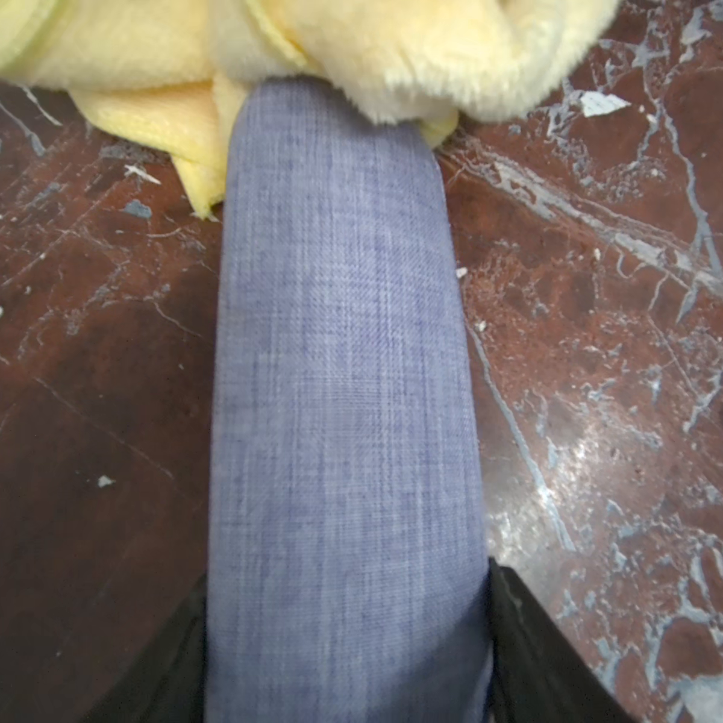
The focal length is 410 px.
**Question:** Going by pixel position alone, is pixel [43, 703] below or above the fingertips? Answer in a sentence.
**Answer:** In the photo, pixel [43, 703] is below the fingertips.

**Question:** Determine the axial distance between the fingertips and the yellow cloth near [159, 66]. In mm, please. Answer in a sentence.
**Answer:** The remaining forward travel before the fingers are even with the yellow cloth is 75mm.

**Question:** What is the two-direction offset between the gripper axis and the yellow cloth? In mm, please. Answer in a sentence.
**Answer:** For the TCP to aim directly at the yellow cloth, the required in-plane correction is 57mm left and 105mm up.

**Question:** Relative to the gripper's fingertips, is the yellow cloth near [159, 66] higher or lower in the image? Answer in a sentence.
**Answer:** In the image, the yellow cloth near [159, 66] appears higher than the gripper's fingertips.

